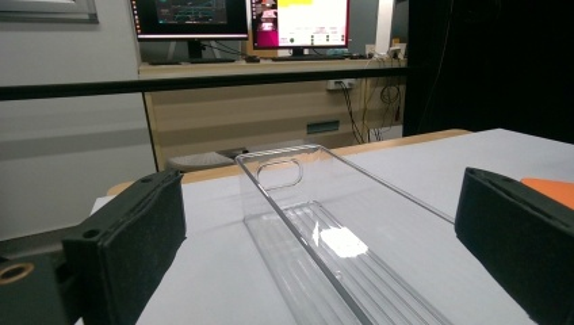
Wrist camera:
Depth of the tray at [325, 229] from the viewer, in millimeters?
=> 304 millimeters
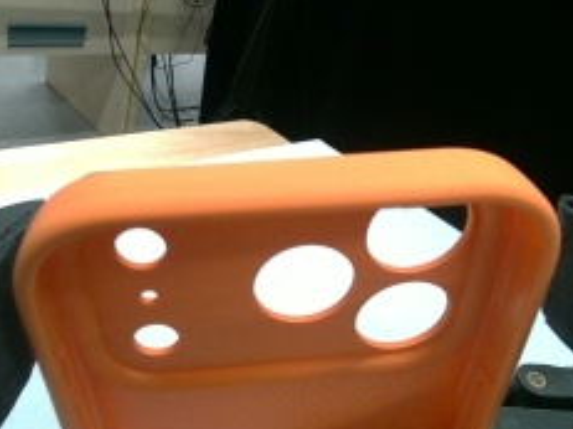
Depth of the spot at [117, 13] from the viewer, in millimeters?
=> 1501 millimeters
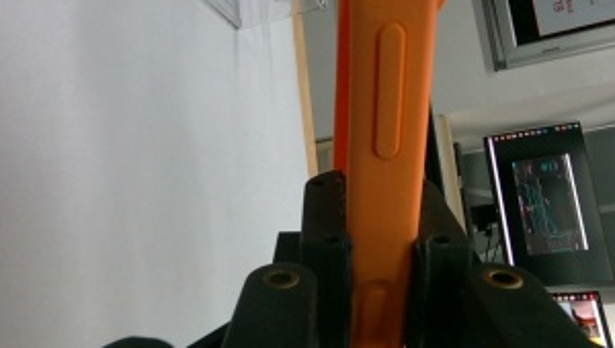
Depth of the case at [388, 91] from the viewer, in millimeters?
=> 68 millimeters
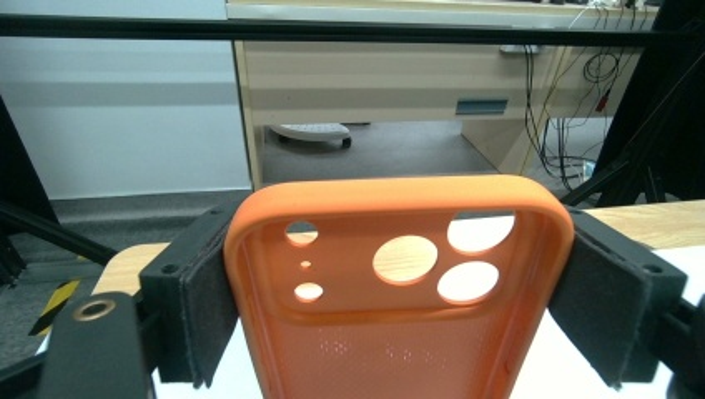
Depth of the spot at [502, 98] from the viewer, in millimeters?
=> 1449 millimeters
